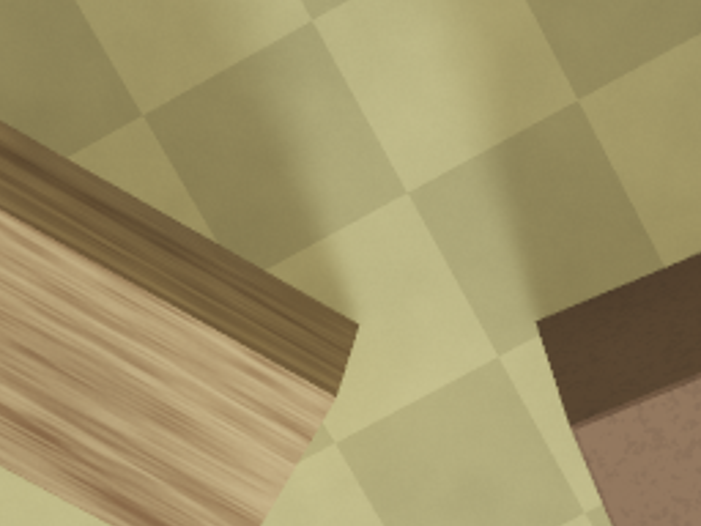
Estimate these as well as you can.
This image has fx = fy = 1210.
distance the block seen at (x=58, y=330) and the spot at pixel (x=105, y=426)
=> 21 millimetres
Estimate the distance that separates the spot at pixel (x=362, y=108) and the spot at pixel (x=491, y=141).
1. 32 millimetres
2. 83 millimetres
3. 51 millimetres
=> 1
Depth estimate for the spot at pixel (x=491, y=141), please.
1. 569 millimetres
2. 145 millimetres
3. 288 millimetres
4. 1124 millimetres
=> 3
